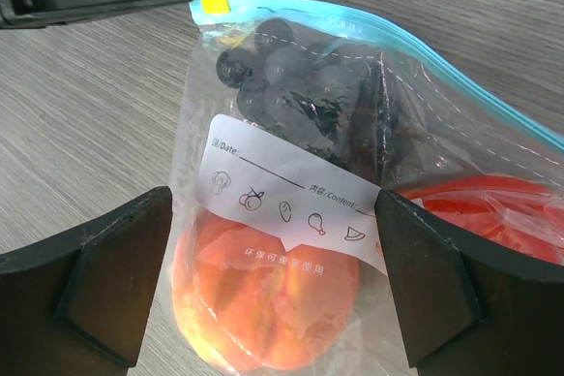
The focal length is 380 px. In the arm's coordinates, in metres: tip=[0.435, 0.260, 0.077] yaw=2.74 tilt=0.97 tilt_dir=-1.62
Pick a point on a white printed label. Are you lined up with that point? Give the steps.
White printed label: at (256, 181)
Spot straight below the gripper: (272, 198)
Offset right in the image: about 0.001 m
Offset up in the image: about 0.007 m
Image right, in the arm's axes = (cos(yaw), sin(yaw)) = (cos(2.74), sin(2.74)) = (-0.920, 0.391)
Image up, in the arm's axes = (-sin(yaw), cos(yaw)) = (-0.391, -0.920)
Move = offset right * image right + offset up * image up = 0.001 * (-0.920, 0.391) + 0.007 * (-0.391, -0.920) = (-0.004, -0.006) m
New position = tip + move = (0.435, 0.260) + (-0.004, -0.006) = (0.431, 0.254) m
Distance to move = sqrt((-0.004)^2 + (-0.006)^2) = 0.007 m
Lined up (within 0.02 m)? 0.007 < 0.02, so yes
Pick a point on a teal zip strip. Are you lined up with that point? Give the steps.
Teal zip strip: at (347, 22)
Spot straight below the gripper: (272, 198)
Offset right in the image: about 0.024 m
Offset up in the image: about 0.072 m
Image right, in the arm's axes = (cos(yaw), sin(yaw)) = (cos(2.74), sin(2.74)) = (-0.920, 0.391)
Image up, in the arm's axes = (-sin(yaw), cos(yaw)) = (-0.391, -0.920)
Move = offset right * image right + offset up * image up = 0.024 * (-0.920, 0.391) + 0.072 * (-0.391, -0.920) = (-0.050, -0.057) m
New position = tip + move = (0.435, 0.260) + (-0.050, -0.057) = (0.385, 0.203) m
Distance to move = sqrt((-0.050)^2 + (-0.057)^2) = 0.076 m
Lined up (within 0.02 m)? 0.076 >= 0.02, so no
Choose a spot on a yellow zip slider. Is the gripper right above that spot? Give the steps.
Yellow zip slider: at (216, 2)
Spot straight below the gripper: (272, 198)
Offset right in the image: about -0.041 m
Offset up in the image: about 0.090 m
Image right, in the arm's axes = (cos(yaw), sin(yaw)) = (cos(2.74), sin(2.74)) = (-0.920, 0.391)
Image up, in the arm's axes = (-sin(yaw), cos(yaw)) = (-0.391, -0.920)
Move = offset right * image right + offset up * image up = -0.041 * (-0.920, 0.391) + 0.090 * (-0.391, -0.920) = (0.003, -0.099) m
New position = tip + move = (0.435, 0.260) + (0.003, -0.099) = (0.438, 0.161) m
Distance to move = sqrt(0.003^2 + (-0.099)^2) = 0.099 m
Lined up (within 0.02 m)? 0.099 >= 0.02, so no
